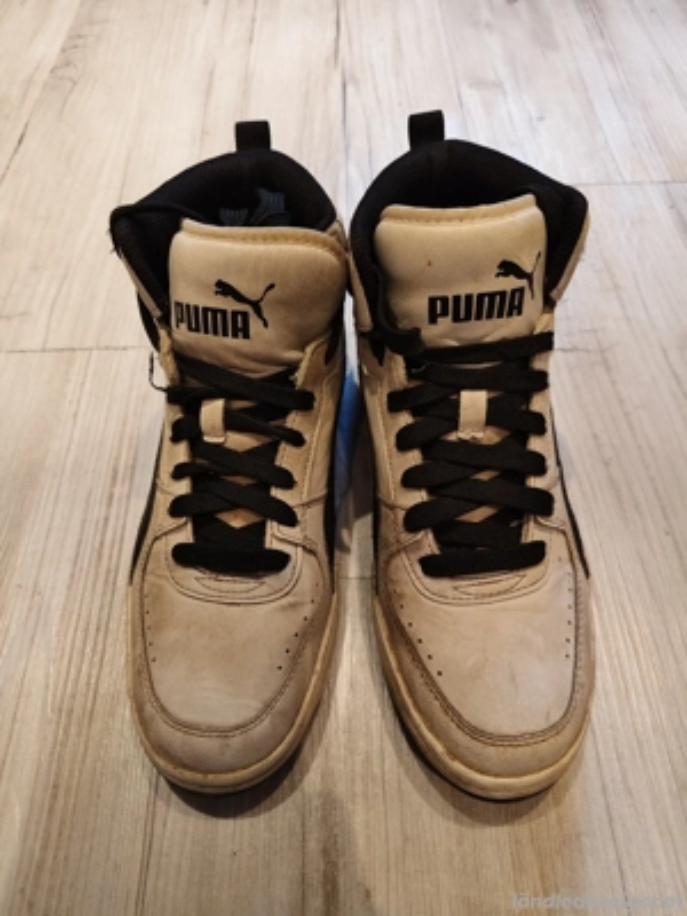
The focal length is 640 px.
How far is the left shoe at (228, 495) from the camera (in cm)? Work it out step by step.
Edge pixels: (237, 124), (262, 778)
Real span parallel to the image plane ≈ 32.7 cm
Span in the image = √((262 − 237)² + (778 − 124)²) = 654 px
Depth = focal length × real span ÷ span in the image = 640 × 32.7 ÷ 654 = 32.0 cm
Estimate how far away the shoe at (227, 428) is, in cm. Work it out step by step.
Edge pixels: (239, 123), (268, 777)
Real span parallel to the image plane ≈ 32.7 cm
Span in the image = √((268 − 239)² + (777 − 123)²) = 655 px
Depth = focal length × real span ÷ span in the image = 640 × 32.7 ÷ 655 = 32.0 cm
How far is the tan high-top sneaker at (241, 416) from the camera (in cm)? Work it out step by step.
Edge pixels: (237, 124), (262, 778)
Real span parallel to the image plane ≈ 32.7 cm
Span in the image = √((262 − 237)² + (778 − 124)²) = 654 px
Depth = focal length × real span ÷ span in the image = 640 × 32.7 ÷ 654 = 32.0 cm
